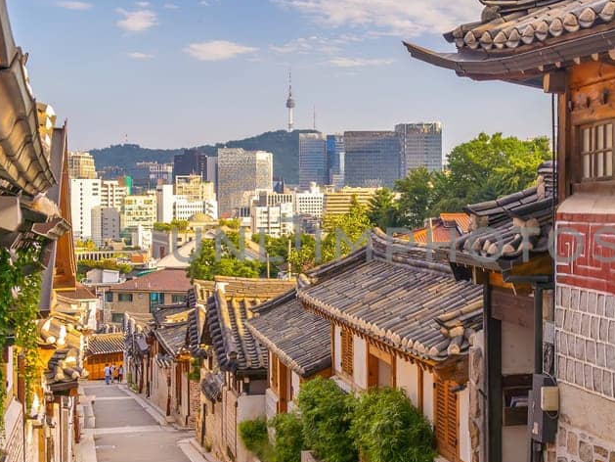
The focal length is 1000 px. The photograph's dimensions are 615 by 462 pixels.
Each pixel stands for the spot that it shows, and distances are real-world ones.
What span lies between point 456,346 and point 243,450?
50.5 feet

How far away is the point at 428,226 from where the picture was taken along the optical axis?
115 ft

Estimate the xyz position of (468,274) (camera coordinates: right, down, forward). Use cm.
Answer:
(188, 51, 1150)

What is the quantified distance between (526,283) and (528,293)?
0.90m

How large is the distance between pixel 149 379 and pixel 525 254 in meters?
50.8

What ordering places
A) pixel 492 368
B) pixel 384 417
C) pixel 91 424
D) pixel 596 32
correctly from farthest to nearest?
pixel 91 424 > pixel 384 417 > pixel 492 368 > pixel 596 32

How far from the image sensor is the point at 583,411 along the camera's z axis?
884cm

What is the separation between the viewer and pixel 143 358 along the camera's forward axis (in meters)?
60.6

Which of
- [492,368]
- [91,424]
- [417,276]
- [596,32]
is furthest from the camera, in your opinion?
[91,424]

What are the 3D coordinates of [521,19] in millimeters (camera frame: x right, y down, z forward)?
(1971, -1944, 9085)

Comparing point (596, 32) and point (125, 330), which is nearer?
point (596, 32)

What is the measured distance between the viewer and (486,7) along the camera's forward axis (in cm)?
978

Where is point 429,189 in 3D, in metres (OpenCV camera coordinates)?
(8.51, -2.87, 68.93)

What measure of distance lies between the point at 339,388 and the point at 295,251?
56388mm

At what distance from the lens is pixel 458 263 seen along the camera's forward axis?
11.2m

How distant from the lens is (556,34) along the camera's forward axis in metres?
7.33

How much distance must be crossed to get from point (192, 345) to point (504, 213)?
89.0 ft

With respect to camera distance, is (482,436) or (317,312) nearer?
(482,436)

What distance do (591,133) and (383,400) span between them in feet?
24.9

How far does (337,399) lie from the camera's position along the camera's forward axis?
18570 millimetres

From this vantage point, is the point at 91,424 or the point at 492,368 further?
the point at 91,424

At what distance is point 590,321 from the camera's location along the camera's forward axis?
870 cm

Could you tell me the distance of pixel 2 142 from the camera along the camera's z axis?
4.04 meters
